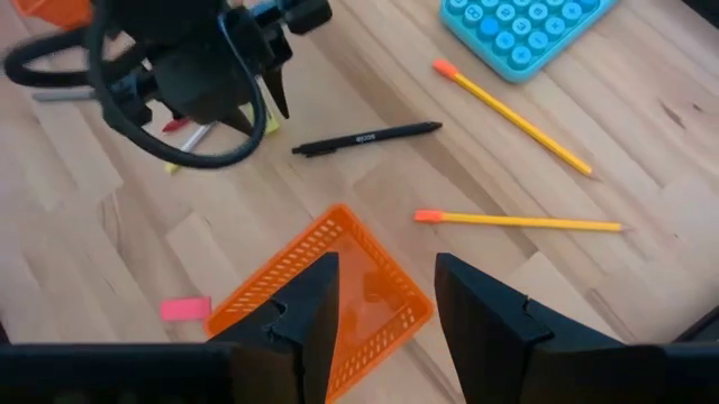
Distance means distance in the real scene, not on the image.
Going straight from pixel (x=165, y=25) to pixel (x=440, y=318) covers 8 inches.
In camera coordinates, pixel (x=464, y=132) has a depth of 13 inches.
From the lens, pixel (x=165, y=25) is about 8 inches away.
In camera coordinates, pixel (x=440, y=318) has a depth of 4 inches.
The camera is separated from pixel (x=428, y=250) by 13 inches.
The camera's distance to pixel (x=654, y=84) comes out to 13 inches.
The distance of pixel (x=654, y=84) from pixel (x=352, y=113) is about 11 inches.
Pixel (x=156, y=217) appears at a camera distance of 15 inches.
